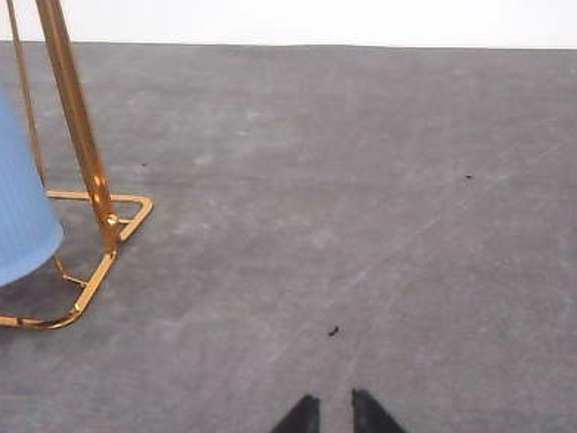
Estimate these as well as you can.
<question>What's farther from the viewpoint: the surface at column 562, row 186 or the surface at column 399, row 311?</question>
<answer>the surface at column 562, row 186</answer>
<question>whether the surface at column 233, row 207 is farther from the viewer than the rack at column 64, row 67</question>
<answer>yep</answer>
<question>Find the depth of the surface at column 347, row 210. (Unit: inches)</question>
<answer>16.0 inches</answer>
